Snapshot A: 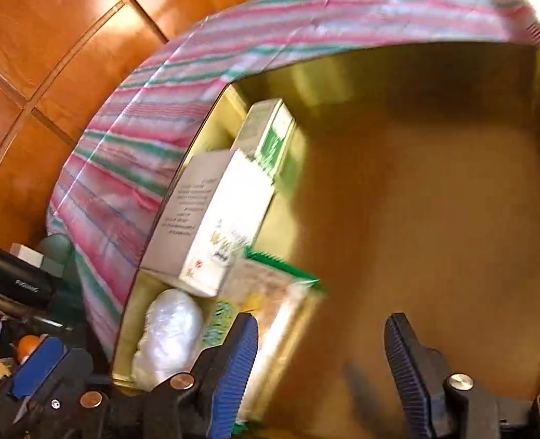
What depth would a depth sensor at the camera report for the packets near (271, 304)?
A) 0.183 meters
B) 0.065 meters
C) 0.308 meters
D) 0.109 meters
A

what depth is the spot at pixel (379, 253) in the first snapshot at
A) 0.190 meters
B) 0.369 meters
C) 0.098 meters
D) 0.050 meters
A

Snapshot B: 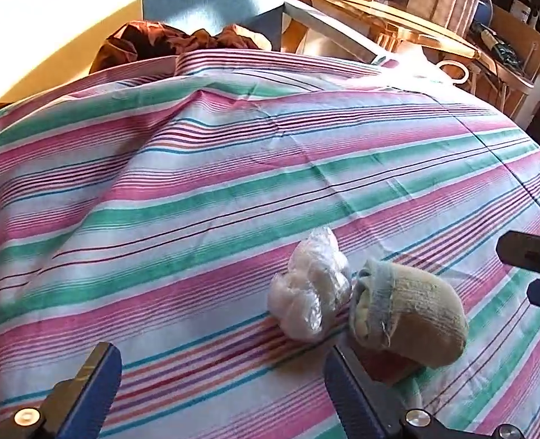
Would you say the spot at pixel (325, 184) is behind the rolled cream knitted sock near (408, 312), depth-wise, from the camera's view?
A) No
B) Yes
B

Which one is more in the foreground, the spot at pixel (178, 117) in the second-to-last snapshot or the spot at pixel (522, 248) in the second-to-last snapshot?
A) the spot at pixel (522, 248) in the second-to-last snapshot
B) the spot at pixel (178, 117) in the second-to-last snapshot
A

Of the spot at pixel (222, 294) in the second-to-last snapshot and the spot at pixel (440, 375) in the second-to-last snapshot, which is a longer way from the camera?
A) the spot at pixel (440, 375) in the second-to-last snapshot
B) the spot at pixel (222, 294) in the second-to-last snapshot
B

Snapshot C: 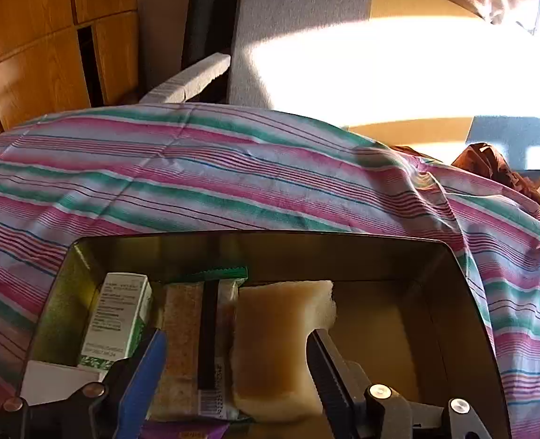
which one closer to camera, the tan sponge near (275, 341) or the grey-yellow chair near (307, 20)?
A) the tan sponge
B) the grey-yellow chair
A

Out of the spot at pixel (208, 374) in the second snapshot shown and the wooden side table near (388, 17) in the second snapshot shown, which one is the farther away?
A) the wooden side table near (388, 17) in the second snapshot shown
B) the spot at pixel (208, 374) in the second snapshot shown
A

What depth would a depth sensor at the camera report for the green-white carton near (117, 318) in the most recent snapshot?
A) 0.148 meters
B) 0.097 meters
A

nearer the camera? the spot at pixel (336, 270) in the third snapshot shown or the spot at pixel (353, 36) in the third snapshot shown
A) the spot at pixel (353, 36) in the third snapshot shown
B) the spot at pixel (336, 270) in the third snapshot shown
B

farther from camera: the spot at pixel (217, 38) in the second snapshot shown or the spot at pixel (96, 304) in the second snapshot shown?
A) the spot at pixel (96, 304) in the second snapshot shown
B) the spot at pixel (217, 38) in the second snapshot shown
B

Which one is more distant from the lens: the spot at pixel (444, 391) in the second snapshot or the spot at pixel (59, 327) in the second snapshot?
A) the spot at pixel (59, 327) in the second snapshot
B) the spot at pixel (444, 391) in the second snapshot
B

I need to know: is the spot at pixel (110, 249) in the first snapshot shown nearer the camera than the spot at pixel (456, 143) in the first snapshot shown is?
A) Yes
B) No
B

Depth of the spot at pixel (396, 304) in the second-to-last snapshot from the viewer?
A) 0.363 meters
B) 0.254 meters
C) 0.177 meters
C

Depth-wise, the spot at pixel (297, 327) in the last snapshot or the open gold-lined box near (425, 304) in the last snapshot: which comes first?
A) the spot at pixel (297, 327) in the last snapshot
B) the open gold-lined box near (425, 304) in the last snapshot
A

